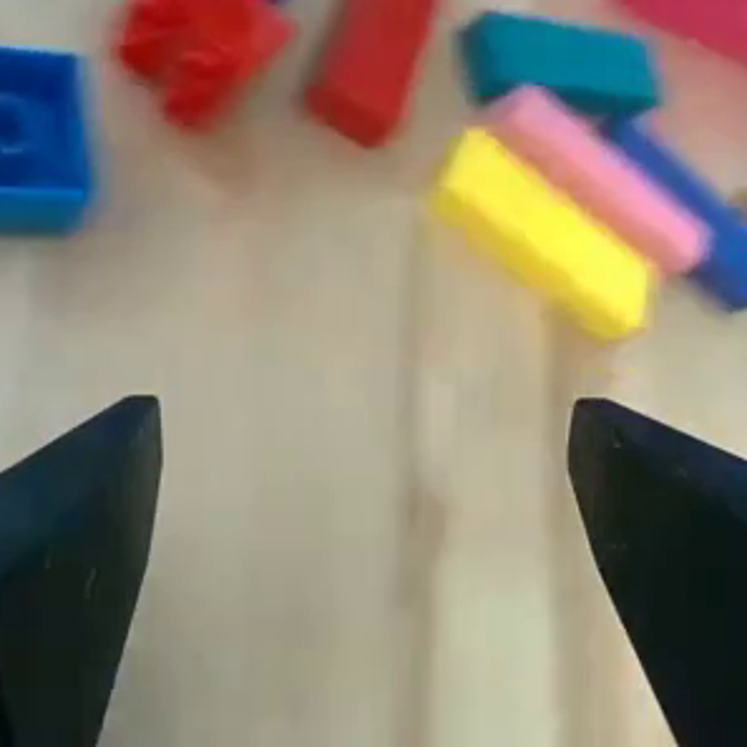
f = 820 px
If the red bar at 378,18 is tapped gently on its right side as the camera sees it, so it shifts a bit, are the blue square brick at 3,132 and the red bar at 378,18 closer together or further apart afterwards?
A: closer together
B: further apart
A
If the red bar at 378,18 were pulled directly toward the yellow bar at 542,230, would it move to the right or left in the image?
A: right
B: left
A
Imagine walking toward the camera from a point far beyond both objects along its line of sight. Which would you reach second, the pink bar at 625,177 or the blue square brick at 3,132?
A: the blue square brick
B: the pink bar
A
If a portrait-mode effect kept the foreground crisp and blurred the background, which of the blue square brick at 3,132 or the pink bar at 625,177 would end up sharper?
A: the pink bar
B: the blue square brick
B
Which side of the yellow bar at 542,230, right or left from the camera's view, is nearer to the blue square brick at 3,132 for a hand to reach in?
A: left
B: right
A
